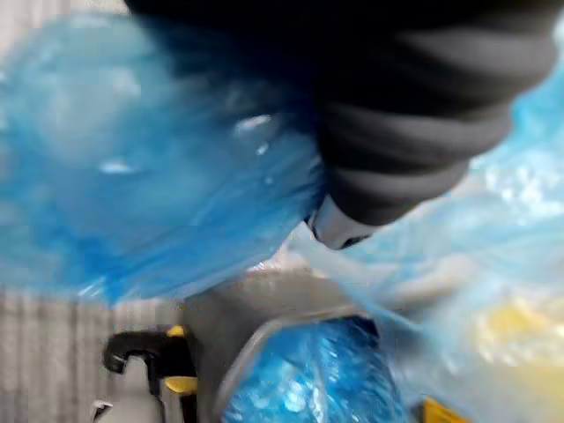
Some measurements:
(1) What's the camera's distance to pixel column 383, row 211? A rough figure will do.
Solution: 8 cm
(2) Find the depth of pixel column 32, row 368. A rough figure will do.
Solution: 42 cm
(3) Is it pixel column 70, row 301 or pixel column 28, row 257 that's farther from the camera?
Solution: Pixel column 70, row 301
(4) What's the depth of pixel column 144, row 46 in this frame? A rough figure will do.
Solution: 6 cm
(5) Could you work out the distance between pixel column 383, row 211 and pixel column 32, row 368? A rough figure will do.
Solution: 61 cm
(6) Work out how far pixel column 288, row 103 is from the camera's viewpoint. A rough figure will do.
Solution: 7 cm
(7) Find the distance between pixel column 153, row 44 and the camera. A rough figure will do.
Solution: 6 cm
